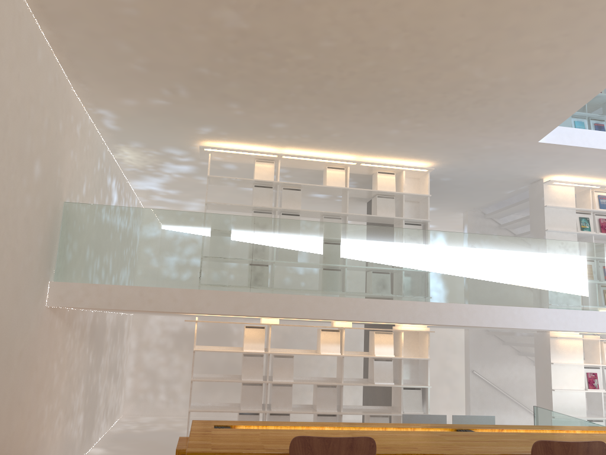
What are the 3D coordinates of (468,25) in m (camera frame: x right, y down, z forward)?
(1.25, -1.52, 3.95)

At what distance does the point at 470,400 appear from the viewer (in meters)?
8.73

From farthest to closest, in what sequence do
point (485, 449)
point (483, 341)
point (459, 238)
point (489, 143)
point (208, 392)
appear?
point (208, 392)
point (483, 341)
point (489, 143)
point (459, 238)
point (485, 449)

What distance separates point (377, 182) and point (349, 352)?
7.27ft

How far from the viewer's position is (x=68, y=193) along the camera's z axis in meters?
5.17

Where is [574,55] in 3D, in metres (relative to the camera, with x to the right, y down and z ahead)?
(2.21, -1.40, 4.27)

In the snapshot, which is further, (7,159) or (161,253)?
(161,253)

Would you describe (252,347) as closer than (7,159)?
No

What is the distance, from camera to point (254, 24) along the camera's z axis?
4015 mm

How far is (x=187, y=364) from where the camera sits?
992 centimetres

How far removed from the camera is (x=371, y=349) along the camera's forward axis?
654 cm

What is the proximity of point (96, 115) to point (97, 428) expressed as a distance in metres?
4.49

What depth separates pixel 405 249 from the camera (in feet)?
18.1

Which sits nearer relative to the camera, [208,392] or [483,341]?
[483,341]

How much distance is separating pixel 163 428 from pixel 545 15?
7.96 meters

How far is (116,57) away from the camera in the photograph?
4.49m

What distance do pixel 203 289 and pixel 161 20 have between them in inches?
95.9

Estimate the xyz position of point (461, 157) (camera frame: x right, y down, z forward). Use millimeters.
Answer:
(1974, -864, 6520)

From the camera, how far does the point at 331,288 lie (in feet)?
17.4

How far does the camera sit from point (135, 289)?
487 centimetres

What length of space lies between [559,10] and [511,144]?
2.36m

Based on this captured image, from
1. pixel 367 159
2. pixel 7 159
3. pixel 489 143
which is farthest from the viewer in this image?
pixel 367 159

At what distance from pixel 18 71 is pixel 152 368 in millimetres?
7180
